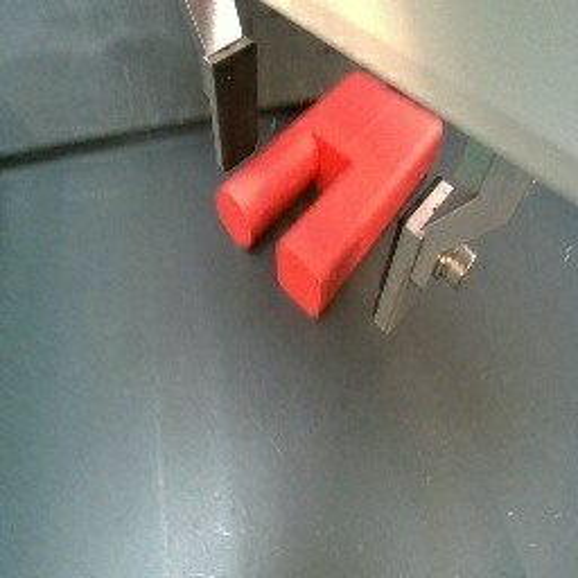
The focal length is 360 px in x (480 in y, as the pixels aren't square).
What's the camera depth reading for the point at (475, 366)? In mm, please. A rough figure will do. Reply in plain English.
In this image, the depth of the point at (475, 366) is roughly 144mm.
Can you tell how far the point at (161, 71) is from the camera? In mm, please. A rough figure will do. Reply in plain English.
The camera is separated from the point at (161, 71) by 196mm.
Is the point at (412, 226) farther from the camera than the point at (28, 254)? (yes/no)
no
